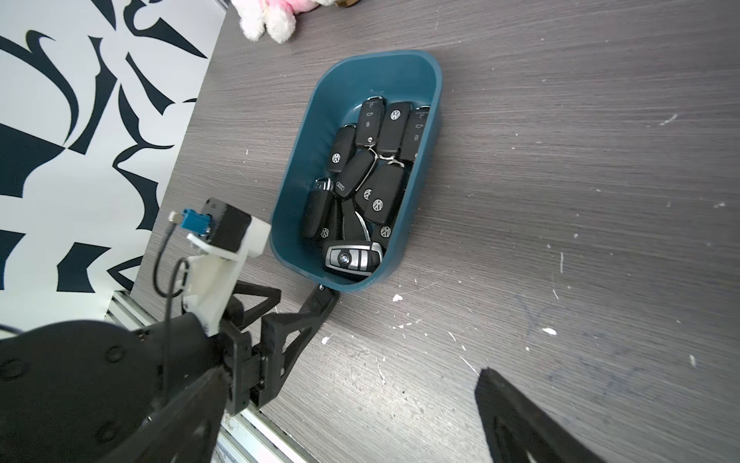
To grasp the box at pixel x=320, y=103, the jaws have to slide left.
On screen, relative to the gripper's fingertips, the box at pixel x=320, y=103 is higher.
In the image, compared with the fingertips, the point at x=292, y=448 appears lower.
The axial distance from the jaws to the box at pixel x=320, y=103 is 303 millimeters.
